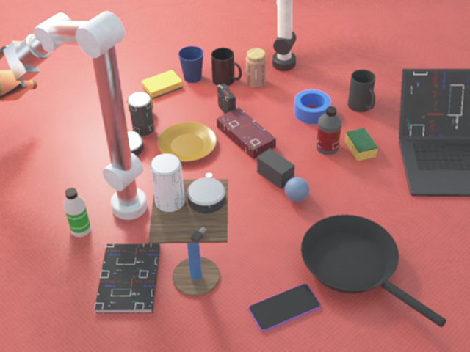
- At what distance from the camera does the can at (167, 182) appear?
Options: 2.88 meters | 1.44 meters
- 1.44 meters
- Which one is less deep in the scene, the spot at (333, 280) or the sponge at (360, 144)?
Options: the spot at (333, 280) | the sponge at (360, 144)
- the spot at (333, 280)
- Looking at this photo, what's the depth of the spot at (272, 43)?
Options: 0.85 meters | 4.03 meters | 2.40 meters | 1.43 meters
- 2.40 meters
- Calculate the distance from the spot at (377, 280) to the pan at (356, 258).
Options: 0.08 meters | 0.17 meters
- 0.08 meters
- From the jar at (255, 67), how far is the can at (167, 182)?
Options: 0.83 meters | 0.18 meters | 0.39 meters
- 0.83 meters
